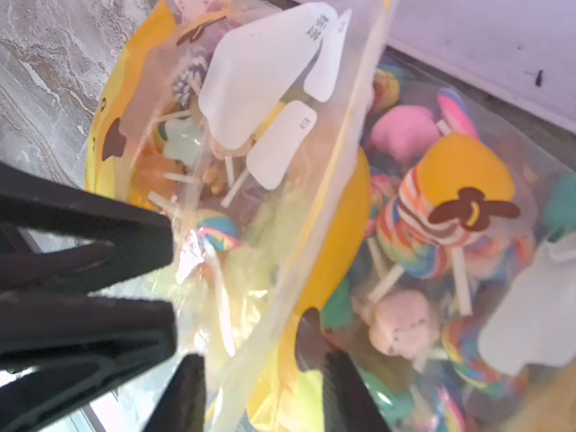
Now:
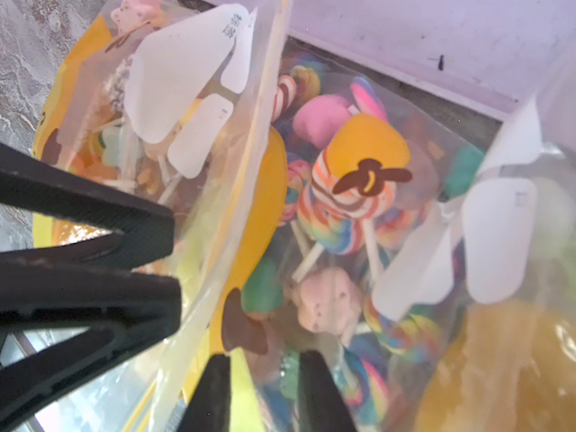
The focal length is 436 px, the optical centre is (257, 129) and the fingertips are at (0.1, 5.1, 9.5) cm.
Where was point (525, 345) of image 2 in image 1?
out of view
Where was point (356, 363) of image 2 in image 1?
[428, 388]
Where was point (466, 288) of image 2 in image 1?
out of view
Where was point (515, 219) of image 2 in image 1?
out of view
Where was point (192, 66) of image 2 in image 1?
[274, 68]
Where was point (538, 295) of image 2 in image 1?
out of view
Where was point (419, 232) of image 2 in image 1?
[527, 275]
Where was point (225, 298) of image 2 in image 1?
[300, 317]
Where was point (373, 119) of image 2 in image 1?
[468, 140]
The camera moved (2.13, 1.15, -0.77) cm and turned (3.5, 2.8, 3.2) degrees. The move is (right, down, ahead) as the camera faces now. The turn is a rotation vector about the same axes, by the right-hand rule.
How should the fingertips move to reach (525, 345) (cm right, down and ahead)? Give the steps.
In image 1: out of view, so can't triangulate
Depth by eye ≈ 10.7 cm
Right of the camera ≈ 6.6 cm
Down from the camera ≈ 4.9 cm
From the fingertips = (right, down, depth) − fingertips = (6.6, 4.9, 10.7) − (0.1, 5.1, 9.5) = (6.5, -0.2, 1.2) cm
Between the fingers? no
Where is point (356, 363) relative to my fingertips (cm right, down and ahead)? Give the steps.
In image 1: (428, 388)
Lens distortion: small
Corrected for the turn = (428, 388) rotated by (-3.5, -2.8, -3.2) degrees = (425, 410)
Disparity in x = 425 − 356 = 69 px
Pixels from centre = 425 − 257 = 168 px
Depth = (focal length × move right − pixels from centre × move ahead) / disparity = (436 × 2.13 − 168 × (-0.77)) / 69 = (928.68 − (-129.36)) / 69 = 1058.04 / 69 = 15.3 cm
Right of the camera ≈ 3.5 cm
Down from the camera ≈ 7.7 cm
From the fingertips = (right, down, depth) − fingertips = (3.5, 7.7, 15.3) − (0.1, 5.1, 9.5) = (3.4, 2.6, 5.8) cm
Between the fingers? no
